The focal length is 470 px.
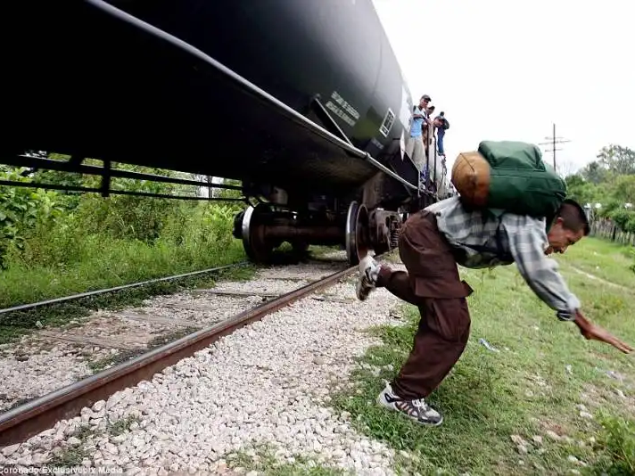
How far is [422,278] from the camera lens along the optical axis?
220 cm

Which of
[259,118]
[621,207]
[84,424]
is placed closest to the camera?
[84,424]

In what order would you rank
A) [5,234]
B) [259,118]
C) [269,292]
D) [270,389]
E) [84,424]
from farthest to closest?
[5,234], [269,292], [259,118], [270,389], [84,424]

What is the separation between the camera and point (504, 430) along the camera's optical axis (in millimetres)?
2170

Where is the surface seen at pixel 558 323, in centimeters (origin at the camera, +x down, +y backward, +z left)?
(87, -485, -247)

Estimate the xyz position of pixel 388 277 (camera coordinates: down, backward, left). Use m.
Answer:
(0.21, -2.54, -0.38)

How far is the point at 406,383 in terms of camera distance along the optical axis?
2.18 metres

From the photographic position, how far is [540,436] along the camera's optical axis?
2164 millimetres

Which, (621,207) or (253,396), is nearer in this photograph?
(253,396)

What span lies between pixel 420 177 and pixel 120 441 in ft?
23.3

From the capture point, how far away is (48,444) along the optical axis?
70.9 inches

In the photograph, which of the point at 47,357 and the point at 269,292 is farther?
the point at 269,292

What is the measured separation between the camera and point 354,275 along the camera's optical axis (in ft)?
19.9

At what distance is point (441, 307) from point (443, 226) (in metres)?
0.37

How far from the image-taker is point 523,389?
8.82ft

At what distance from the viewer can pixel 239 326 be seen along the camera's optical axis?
133 inches

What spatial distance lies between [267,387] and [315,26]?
2127 millimetres

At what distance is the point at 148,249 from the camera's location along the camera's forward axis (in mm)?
6704

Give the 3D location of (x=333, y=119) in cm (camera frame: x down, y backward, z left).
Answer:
(-92, -367, -12)

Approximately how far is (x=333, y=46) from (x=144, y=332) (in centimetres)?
237

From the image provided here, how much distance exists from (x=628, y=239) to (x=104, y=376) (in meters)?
41.0

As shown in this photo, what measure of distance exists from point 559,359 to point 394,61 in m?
3.60
